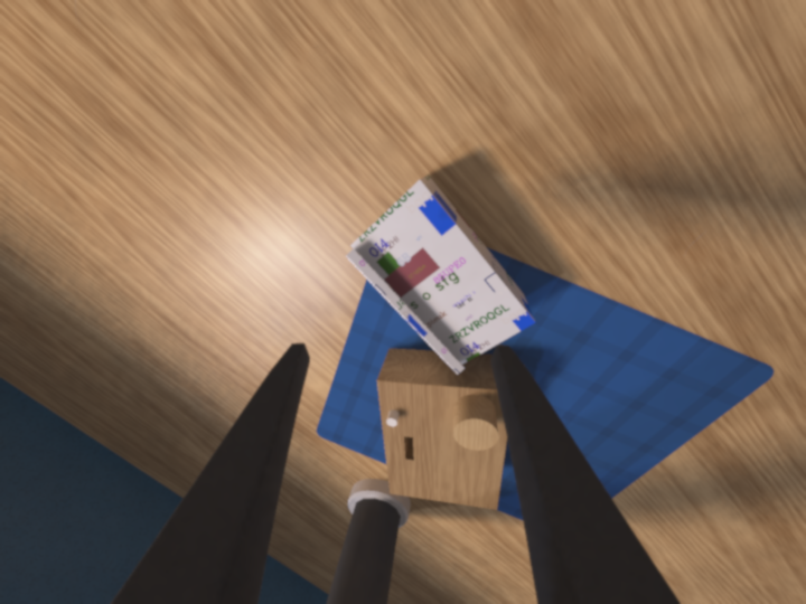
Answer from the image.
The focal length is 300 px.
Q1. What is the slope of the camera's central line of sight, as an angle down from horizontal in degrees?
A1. approx. 62 deg

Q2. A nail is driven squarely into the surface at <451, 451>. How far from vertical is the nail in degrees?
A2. approx. 0 deg

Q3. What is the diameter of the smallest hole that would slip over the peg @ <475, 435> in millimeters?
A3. approx. 36 mm

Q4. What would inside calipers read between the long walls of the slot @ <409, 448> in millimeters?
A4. approx. 9 mm

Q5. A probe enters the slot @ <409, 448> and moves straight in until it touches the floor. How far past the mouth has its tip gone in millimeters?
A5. approx. 13 mm

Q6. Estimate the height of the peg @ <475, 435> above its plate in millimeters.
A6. approx. 28 mm

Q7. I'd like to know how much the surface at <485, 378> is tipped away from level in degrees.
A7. approx. 90 deg

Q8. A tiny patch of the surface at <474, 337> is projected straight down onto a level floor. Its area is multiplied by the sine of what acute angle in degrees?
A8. approx. 90 deg

